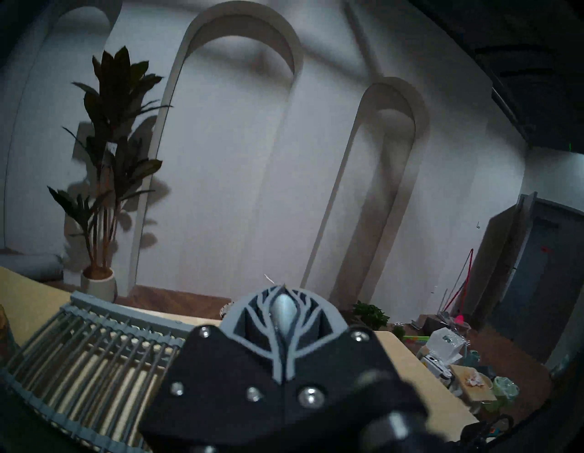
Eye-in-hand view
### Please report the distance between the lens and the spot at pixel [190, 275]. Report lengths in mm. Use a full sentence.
From where the picture was taken, the spot at pixel [190, 275] is about 1765 mm away.

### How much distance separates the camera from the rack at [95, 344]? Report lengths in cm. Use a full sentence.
From the lens, the rack at [95, 344] is about 23.7 cm away.

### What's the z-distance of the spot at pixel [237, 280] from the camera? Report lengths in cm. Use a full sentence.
The spot at pixel [237, 280] appears at a camera distance of 171.1 cm.

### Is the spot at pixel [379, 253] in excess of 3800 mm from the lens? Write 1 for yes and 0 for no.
0

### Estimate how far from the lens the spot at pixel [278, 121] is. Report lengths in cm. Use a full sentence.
Along the camera's viewing axis, the spot at pixel [278, 121] is 164.9 cm out.

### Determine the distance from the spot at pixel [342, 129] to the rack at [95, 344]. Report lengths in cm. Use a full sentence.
The segment joining the spot at pixel [342, 129] and the rack at [95, 344] has a length of 176.1 cm.

